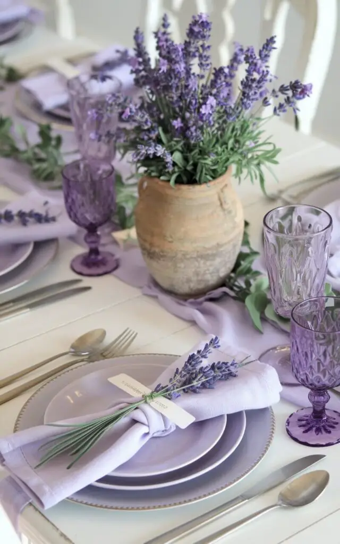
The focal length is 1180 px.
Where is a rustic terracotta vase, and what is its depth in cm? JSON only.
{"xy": [189, 233], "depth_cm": 168.0}
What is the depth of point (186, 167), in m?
1.642
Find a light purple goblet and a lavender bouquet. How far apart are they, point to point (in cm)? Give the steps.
Light purple goblet: at (294, 264), depth ≈ 156.0 cm
Lavender bouquet: at (171, 390), depth ≈ 144.1 cm
Difference in the image plane ≈ 22.3 cm
Depth difference = 156.0 - 144.1 = 11.9 cm
Straight-line distance = √(difference in the image plane² + depth difference²) = √(22.3² + 11.9²) = 25.3 cm
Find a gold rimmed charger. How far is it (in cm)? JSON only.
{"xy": [173, 493], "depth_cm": 134.8}
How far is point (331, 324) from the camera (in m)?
1.456
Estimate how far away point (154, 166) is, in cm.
165.1
